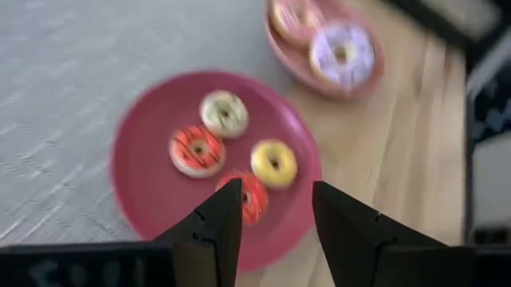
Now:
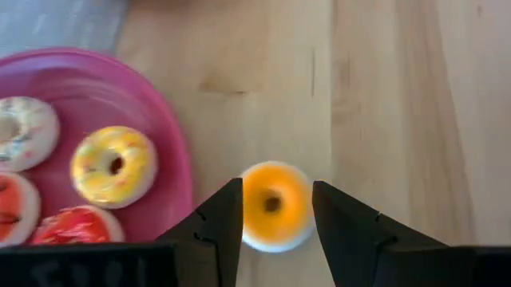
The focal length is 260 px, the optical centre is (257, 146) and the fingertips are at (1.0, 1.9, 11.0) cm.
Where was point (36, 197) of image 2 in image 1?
[225, 155]
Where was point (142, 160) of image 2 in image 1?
[291, 169]
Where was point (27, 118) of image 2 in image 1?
[239, 111]
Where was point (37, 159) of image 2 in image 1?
[233, 136]
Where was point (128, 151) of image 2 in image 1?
[287, 160]
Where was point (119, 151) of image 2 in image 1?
[282, 158]
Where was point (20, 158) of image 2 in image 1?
[231, 130]
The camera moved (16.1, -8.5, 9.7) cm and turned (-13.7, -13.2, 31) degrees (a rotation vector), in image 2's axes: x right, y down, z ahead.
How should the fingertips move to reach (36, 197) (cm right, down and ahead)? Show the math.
Same point in image 1: (225, 155)
Lens distortion: small
Corrected for the turn = (225, 155) rotated by (13.7, 13.2, -31) degrees = (275, 94)
Shift in x = 275 - 36 = 239 px
Pixels from centre = 275 - 257 = 18 px
Depth = (focal length × move right - pixels from centre × move ahead) / shift = (260 × 16.1 - 18 × 9.7) / 239 = (4186 - 174.6) / 239 = 4011.4 / 239 = 16.8 cm
Right of the camera ≈ -14.5 cm
Down from the camera ≈ 3.4 cm
Offset = (right, down, depth) - fingertips = (-14.5, 3.4, 16.8) - (1.0, 1.9, 11.0) = (-15.5, 1.5, 5.8) cm
If I closed now, would that point be between the fingertips? no
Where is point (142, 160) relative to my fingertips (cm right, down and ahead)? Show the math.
Same point in image 1: (291, 169)
Lens distortion: small
Corrected for the turn = (291, 169) rotated by (13.7, 13.2, -31) degrees = (344, 69)
Shift in x = 344 - 142 = 202 px
Pixels from centre = 344 - 257 = 87 px
Depth = (focal length × move right - pixels from centre × move ahead) / shift = (260 × 16.1 - 87 × 9.7) / 202 = (4186 - 843.9) / 202 = 3342.1 / 202 = 16.5 cm
Right of the camera = (x - centre x) × depth / focal length = (142 - 257) × 16.5 / 260 = -7.3 cm
Down from the camera = (y - centre y) × depth / focal length = (160 - 146) × 16.5 / 260 = 0.9 cm
Offset = (right, down, depth) - fingertips = (-7.3, 0.9, 16.5) - (1.0, 1.9, 11.0) = (-8.3, -1.0, 5.5) cm
If I closed now, would that point be between the fingertips? no
